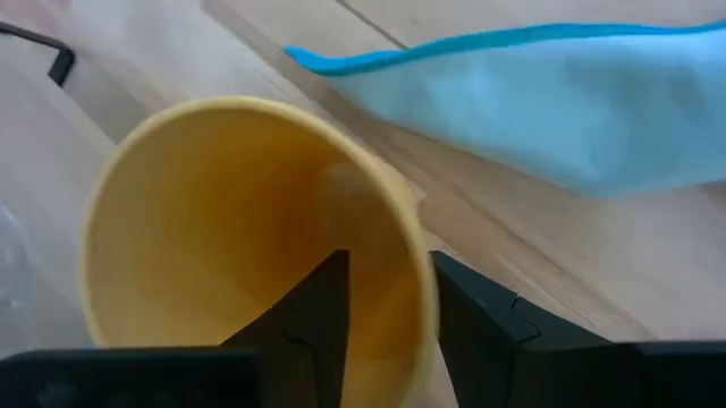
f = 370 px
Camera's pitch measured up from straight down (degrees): 17 deg
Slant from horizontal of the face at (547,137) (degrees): 12 deg
